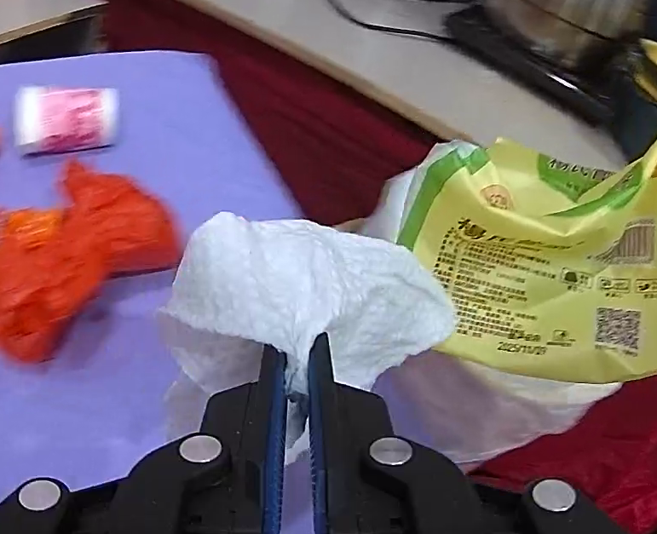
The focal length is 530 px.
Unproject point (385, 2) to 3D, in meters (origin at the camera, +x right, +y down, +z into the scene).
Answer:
(0.098, -0.426, 0.770)

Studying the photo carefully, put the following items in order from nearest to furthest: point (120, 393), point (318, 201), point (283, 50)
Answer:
point (120, 393), point (283, 50), point (318, 201)

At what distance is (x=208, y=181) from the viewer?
1.461 ft

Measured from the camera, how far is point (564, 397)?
0.347m

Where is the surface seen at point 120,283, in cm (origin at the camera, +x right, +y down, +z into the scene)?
(-14.6, 1.4, 35.1)

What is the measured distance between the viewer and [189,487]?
6.8 centimetres

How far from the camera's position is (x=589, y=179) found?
208mm

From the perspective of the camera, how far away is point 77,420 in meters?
0.277

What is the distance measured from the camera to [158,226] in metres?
0.324

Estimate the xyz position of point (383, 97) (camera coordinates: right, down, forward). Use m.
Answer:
(0.063, -0.189, 0.564)

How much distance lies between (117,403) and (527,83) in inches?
25.80

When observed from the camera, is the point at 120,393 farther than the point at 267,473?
Yes

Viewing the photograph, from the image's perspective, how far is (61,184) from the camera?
0.331 metres

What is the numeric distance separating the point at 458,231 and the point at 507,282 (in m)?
0.030

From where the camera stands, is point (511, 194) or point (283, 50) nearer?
point (511, 194)

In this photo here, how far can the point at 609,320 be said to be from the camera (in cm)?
19.6

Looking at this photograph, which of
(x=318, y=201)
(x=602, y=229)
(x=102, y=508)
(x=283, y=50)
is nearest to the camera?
(x=102, y=508)

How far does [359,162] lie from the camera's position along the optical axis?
715 mm

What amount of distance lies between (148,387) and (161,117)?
29.4cm

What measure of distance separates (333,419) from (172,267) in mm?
293

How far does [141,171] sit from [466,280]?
32.4cm

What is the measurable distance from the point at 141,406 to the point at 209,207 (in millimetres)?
187

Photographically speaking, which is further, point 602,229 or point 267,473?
point 602,229
